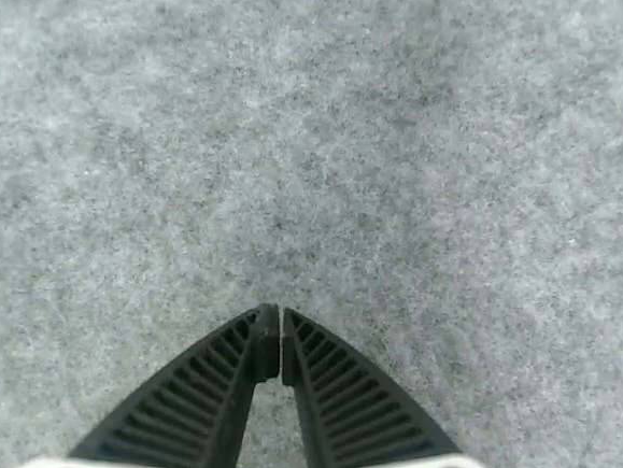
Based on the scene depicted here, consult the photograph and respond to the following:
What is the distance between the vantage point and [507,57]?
14.7 centimetres

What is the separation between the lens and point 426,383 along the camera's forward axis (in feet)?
0.445

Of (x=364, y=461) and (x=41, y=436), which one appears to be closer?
(x=364, y=461)

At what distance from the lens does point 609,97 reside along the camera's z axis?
0.477ft

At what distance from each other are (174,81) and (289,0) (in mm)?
43

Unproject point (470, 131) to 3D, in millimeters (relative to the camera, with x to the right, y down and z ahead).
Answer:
(47, -30, 144)

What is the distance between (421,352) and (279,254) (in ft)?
0.161

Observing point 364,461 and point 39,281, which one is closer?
point 364,461

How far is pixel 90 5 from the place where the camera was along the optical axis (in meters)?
0.149

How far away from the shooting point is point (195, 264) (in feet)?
0.458

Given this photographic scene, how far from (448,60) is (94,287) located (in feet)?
0.405

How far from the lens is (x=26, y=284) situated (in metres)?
0.139

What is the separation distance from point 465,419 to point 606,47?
0.118 m

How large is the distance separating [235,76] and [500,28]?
0.082m

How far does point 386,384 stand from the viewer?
3.85 inches

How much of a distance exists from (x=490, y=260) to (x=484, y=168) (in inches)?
1.07

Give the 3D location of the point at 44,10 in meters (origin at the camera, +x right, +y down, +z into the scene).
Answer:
(-0.081, -0.068, 0.149)

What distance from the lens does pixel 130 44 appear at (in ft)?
0.483

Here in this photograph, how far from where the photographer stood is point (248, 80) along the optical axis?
0.479 feet

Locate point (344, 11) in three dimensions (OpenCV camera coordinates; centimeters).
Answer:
(1.0, -6.8, 14.9)
